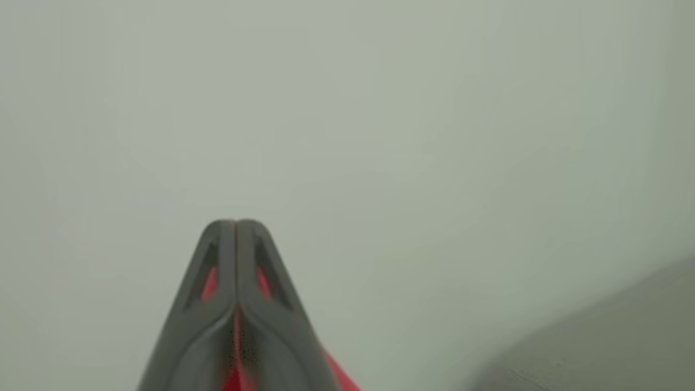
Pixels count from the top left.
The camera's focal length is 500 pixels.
distance from camera to the point at 337,35?
a: 271 mm
b: 136 mm
c: 540 mm

c

How far is the point at 542,65 from where the picture was taken?
a: 733 mm
b: 1545 mm
c: 6875 mm
d: 3259 mm

a

what is distance of the point at 92,269 to the camera
a: 194 mm
b: 41 mm
c: 89 mm
d: 423 mm

d

Please compute the straight-line distance between the point at 92,269 and the point at 655,351.
a: 325 mm
b: 616 mm
c: 1169 mm

b

Which is farther out, the point at 572,263 or the point at 86,380?
a: the point at 572,263
b: the point at 86,380

a

Could you estimate how far the point at 131,302 is from the camera?
a: 1929 mm
b: 449 mm
c: 217 mm
d: 931 mm

b

Guess how far the point at 655,351 is from the lens.
a: 973 mm
b: 634 mm
c: 413 mm

b

